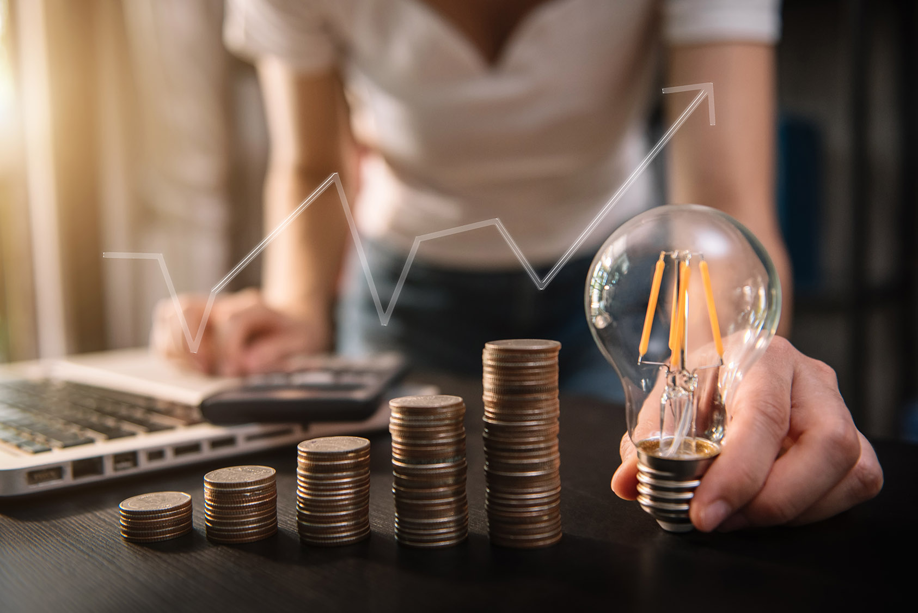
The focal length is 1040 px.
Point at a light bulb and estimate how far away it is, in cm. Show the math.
Pixel: (679, 339)
Endpoints: (668, 529), (687, 204)
Size in the image = sqrt((687 - 668)^2 + (529 - 204)^2) = 326 px
Physical size ≈ 11.0 cm
Depth = focal length * physical size / size in the image = 1040 * 11.0 / 326 = 35.1 cm
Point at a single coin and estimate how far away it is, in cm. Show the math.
Pixel: (426, 401)
Endpoints: (389, 402), (463, 401)
Size in the image = sqrt((463 - 389)^2 + (402 - 401)^2) = 74 px
Physical size ≈ 2.4 cm
Depth = focal length * physical size / size in the image = 1040 * 2.4 / 74 = 33.7 cm
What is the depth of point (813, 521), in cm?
33.8
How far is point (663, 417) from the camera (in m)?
0.356
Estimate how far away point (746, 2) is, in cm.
49.4
